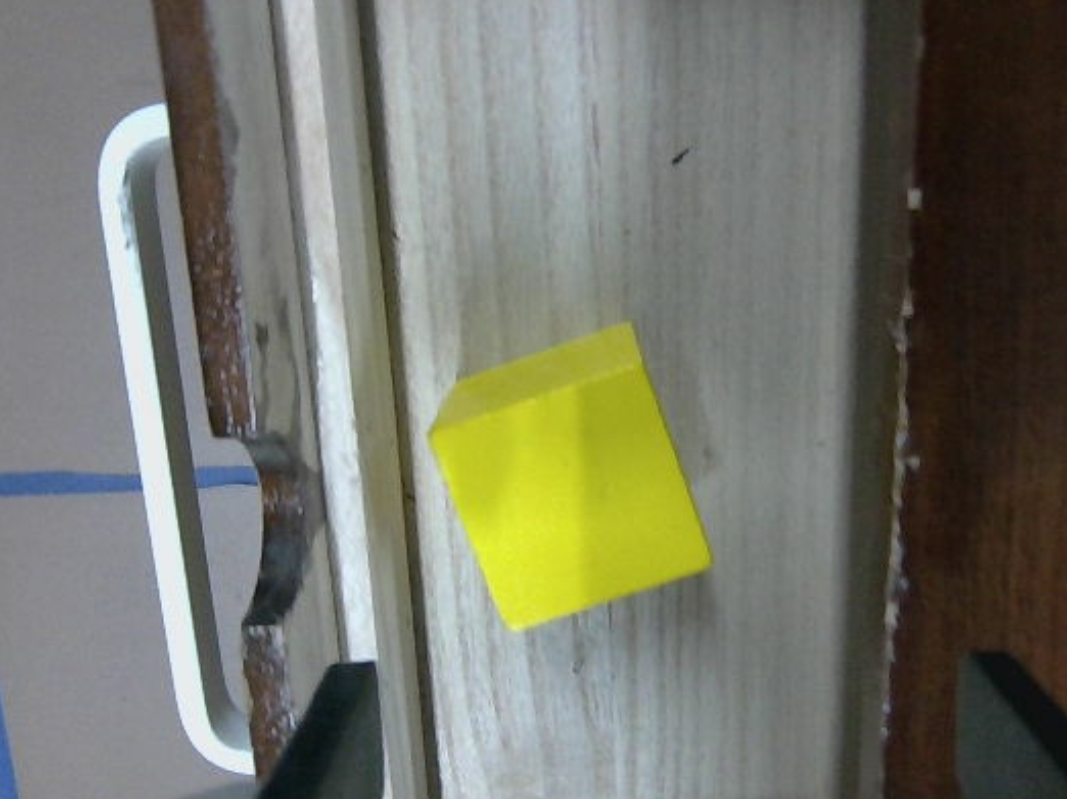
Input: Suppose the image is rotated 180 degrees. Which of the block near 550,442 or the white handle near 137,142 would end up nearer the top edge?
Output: the block
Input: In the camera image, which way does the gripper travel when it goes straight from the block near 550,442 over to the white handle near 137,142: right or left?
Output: left
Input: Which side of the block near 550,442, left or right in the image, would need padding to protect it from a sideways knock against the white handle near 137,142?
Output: left
